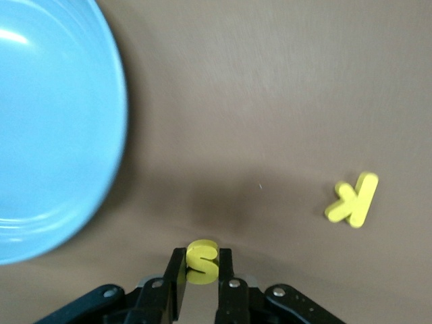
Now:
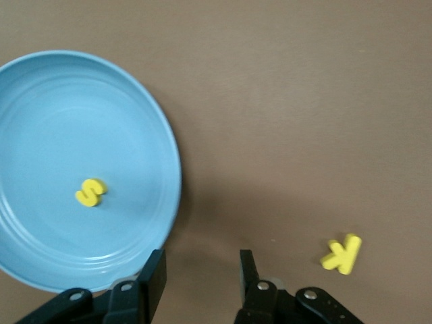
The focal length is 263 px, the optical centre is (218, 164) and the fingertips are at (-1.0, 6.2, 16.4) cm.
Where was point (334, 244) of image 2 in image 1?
[343, 187]
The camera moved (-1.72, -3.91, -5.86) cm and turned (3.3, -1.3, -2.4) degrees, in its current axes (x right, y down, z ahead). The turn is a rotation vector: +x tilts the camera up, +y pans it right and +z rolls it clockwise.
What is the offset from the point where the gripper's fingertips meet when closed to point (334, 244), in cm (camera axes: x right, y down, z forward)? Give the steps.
Match in image 1: (343, 187)
Lens distortion: small
Without the rotation = (343, 187) rotated by (-3.3, 1.3, 2.4) degrees = (350, 208)
Parallax in y = 208 - 244 = -36 px
Pixels from centre = 208 - 164 = 44 px
Depth = (focal length * move down - pixels from centre * move ahead) / parallax = (263 * (-3.91) - 44 * (-5.86)) / (-36) = (-1028.33 - (-257.84)) / (-36) = -770.49 / (-36) = 21.4 cm
Right of the camera ≈ 9.6 cm
Down from the camera ≈ 6.5 cm
Offset = (right, down, depth) - fingertips = (9.6, 6.5, 21.4) - (-1.0, 6.2, 16.4) = (10.6, 0.3, 5.0) cm
Between the fingers? no
